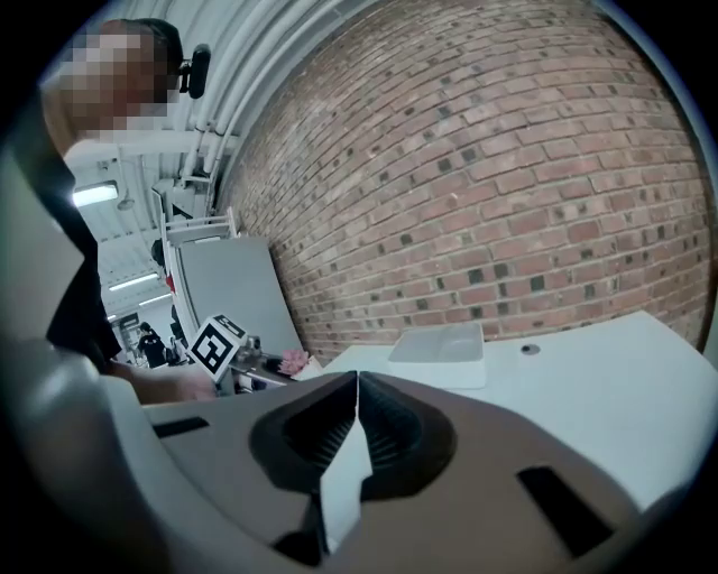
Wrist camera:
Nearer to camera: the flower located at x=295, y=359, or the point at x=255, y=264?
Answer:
the flower located at x=295, y=359
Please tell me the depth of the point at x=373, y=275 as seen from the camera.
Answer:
66.0 centimeters
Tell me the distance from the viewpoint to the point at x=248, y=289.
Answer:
82.0 centimeters
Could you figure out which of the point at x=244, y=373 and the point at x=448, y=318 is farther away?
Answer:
the point at x=448, y=318
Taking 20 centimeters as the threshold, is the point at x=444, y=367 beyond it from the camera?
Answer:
yes
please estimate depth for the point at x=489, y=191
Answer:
36.7 centimeters
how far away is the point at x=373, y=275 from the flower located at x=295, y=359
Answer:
47.2 centimeters
